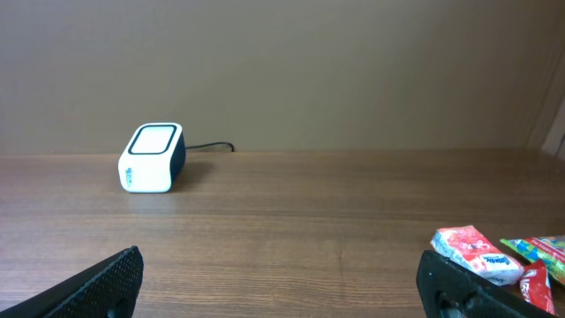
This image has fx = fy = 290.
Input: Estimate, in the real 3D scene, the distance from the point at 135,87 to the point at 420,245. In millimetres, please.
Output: They're about 590 mm apart.
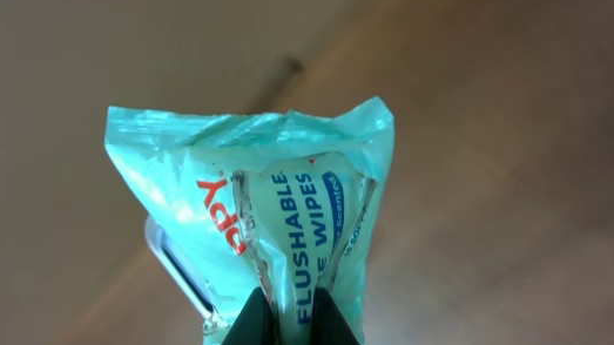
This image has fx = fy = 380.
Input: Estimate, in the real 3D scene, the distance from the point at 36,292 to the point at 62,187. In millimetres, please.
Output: They're about 177 mm apart.
